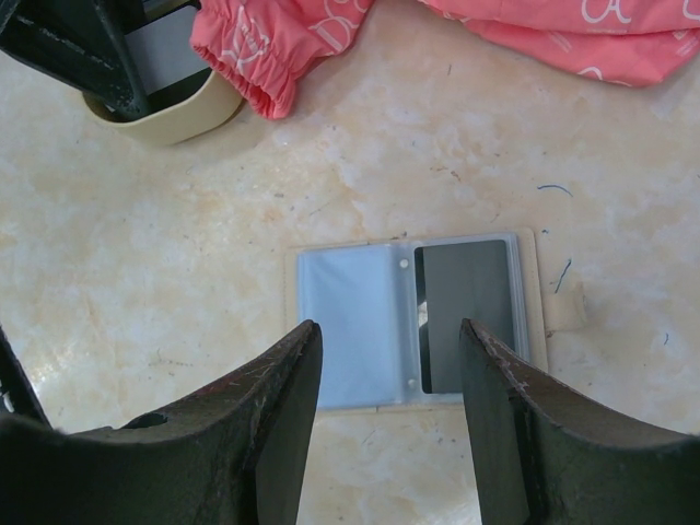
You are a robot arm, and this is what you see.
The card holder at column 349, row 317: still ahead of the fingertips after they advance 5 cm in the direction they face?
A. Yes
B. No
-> A. Yes
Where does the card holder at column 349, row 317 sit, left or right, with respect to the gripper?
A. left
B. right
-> A. left
